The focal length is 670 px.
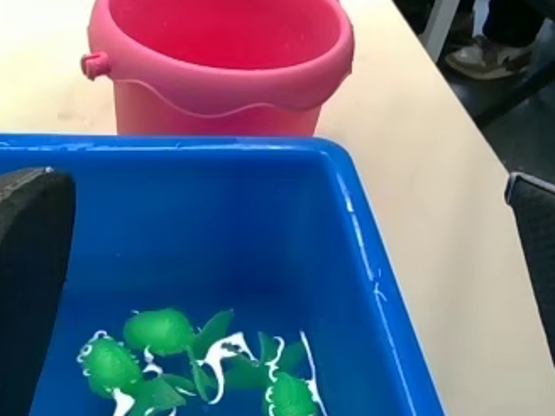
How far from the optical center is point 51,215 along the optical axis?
86 millimetres

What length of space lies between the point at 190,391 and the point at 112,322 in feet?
0.134

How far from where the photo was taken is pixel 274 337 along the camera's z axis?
24.6 cm

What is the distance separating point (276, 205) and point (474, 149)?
20.3cm

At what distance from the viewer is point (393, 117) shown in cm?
41.1

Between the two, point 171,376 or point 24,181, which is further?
point 171,376

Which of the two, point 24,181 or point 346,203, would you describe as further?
point 346,203

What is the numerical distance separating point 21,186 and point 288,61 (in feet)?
0.866

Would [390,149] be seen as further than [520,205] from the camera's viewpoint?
Yes

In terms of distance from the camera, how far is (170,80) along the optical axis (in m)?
0.247

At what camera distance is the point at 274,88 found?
0.252m

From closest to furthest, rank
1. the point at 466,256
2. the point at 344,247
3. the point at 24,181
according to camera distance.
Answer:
the point at 24,181
the point at 344,247
the point at 466,256

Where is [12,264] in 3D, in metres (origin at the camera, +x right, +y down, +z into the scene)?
(-0.028, 0.006, 0.071)

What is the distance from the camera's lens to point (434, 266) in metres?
0.317

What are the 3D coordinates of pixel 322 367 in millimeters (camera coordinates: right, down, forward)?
(15, 52, 224)

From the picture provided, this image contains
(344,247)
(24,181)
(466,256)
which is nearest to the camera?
(24,181)

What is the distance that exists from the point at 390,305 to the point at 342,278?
0.081 feet

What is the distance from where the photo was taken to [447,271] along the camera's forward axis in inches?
12.45

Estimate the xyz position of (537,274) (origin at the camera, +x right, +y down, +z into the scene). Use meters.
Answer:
(0.035, 0.009, 0.091)

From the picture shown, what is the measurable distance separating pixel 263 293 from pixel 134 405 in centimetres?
6.2

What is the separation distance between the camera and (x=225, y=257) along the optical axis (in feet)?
0.801

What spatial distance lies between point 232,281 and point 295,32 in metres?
0.138

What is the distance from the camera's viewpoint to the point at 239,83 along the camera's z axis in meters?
0.247
